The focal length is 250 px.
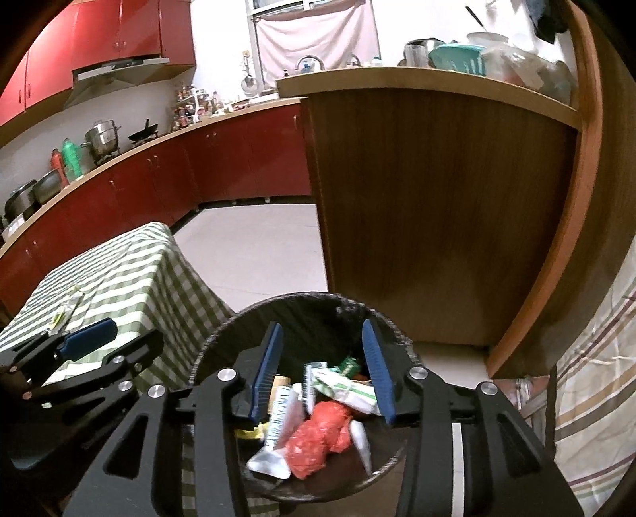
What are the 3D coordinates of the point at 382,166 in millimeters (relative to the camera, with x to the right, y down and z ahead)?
(109, -183, 404)

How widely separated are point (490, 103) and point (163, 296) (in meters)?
0.571

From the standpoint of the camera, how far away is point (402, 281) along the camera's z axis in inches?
22.16

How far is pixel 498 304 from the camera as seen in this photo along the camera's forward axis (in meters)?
0.520

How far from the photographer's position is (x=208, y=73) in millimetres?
1563

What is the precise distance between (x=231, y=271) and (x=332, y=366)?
3.511 feet

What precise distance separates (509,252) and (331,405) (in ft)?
1.590

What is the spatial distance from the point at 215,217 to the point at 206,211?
224 millimetres

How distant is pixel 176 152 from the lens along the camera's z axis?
153.2 cm

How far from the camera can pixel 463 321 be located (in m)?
0.594

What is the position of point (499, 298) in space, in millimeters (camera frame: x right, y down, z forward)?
(461, 78, 507)

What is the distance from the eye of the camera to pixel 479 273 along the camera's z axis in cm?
48.4

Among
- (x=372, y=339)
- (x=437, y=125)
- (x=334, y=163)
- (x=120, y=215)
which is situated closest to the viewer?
(x=372, y=339)

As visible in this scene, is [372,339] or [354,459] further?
[354,459]

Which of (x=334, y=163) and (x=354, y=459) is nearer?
(x=354, y=459)

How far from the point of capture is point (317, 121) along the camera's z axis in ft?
1.243

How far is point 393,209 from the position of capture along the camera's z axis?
454 mm
